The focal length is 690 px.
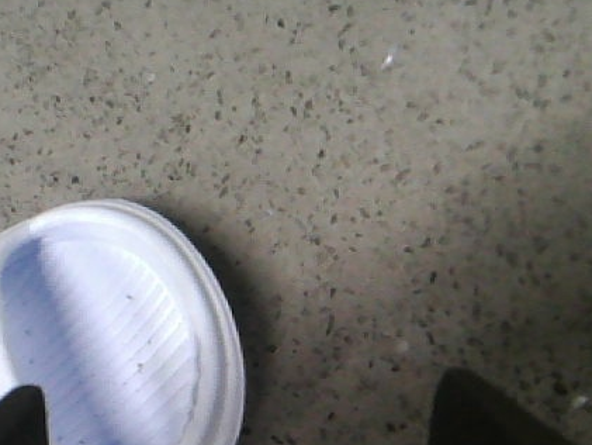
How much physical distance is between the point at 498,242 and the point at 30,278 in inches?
4.85

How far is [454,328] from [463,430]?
0.062 meters

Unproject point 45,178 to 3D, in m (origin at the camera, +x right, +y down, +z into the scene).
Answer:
(-0.086, -0.015, 0.231)

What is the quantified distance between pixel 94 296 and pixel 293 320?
56mm

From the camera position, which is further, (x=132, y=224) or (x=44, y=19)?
(x=44, y=19)

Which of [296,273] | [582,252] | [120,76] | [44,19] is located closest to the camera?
[582,252]

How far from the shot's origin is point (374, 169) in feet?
0.608

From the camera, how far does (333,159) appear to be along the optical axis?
191 millimetres

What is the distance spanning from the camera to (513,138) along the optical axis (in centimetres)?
17.4

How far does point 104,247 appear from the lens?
0.184 m

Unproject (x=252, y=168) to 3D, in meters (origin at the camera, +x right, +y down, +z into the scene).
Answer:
(-0.013, -0.016, 0.200)

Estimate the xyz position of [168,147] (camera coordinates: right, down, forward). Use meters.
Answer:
(-0.040, -0.024, 0.214)

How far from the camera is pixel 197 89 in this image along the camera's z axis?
0.217 m

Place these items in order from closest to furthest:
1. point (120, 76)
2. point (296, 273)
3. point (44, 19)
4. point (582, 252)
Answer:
1. point (582, 252)
2. point (296, 273)
3. point (120, 76)
4. point (44, 19)

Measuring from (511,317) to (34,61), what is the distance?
0.188 meters

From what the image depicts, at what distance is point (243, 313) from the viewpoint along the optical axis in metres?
0.187

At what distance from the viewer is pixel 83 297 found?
0.188 metres

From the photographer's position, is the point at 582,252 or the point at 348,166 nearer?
the point at 582,252

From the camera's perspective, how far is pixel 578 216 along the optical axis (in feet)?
0.536

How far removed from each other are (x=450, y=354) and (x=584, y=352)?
0.091 ft

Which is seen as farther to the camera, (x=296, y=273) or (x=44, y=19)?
(x=44, y=19)

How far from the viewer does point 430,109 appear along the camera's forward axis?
18.5cm

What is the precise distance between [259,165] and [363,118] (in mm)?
32
